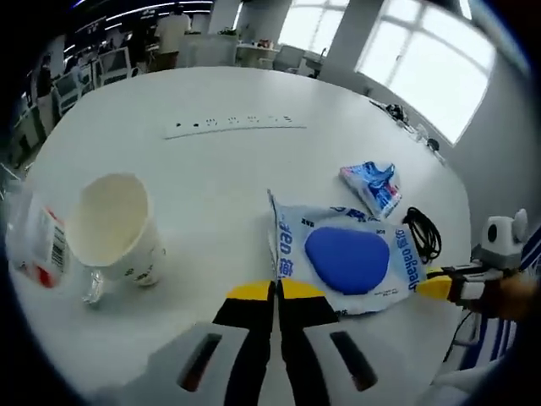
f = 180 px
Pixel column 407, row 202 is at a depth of 31.8 centimeters.
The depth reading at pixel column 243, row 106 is 36.9 centimeters.
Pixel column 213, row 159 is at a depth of 23.6 centimeters.
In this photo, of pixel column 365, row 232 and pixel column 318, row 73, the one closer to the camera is pixel column 365, row 232.
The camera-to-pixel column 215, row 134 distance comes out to 27.3 centimeters.
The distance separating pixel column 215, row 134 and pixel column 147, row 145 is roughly 11.8 centimeters.
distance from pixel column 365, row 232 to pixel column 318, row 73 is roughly 293.9 centimeters
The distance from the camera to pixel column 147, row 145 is 22.1 centimeters.
